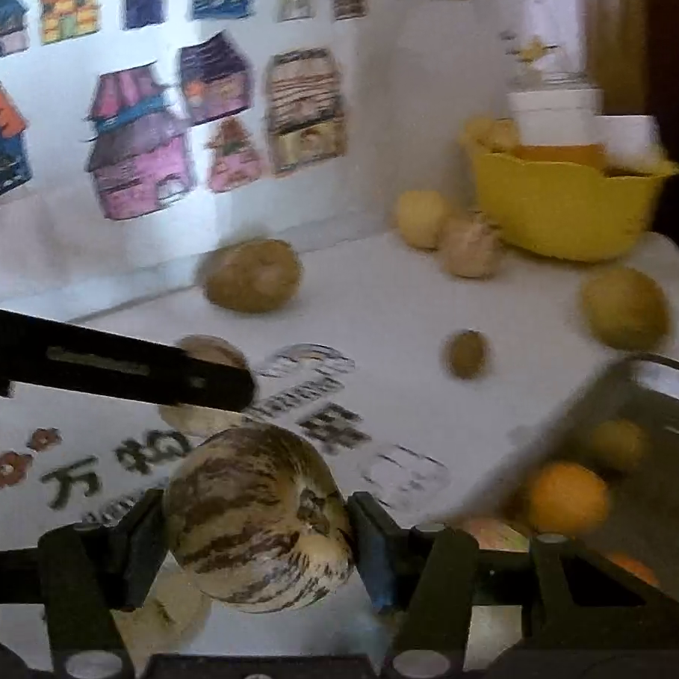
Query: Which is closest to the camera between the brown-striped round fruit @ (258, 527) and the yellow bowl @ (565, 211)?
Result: brown-striped round fruit
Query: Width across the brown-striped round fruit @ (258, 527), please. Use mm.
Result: 40
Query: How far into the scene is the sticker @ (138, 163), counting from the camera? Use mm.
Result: 384
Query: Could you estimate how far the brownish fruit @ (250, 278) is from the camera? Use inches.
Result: 15.4
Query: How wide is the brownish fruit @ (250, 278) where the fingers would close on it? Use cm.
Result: 5.2
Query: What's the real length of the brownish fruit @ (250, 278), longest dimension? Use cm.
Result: 7.4
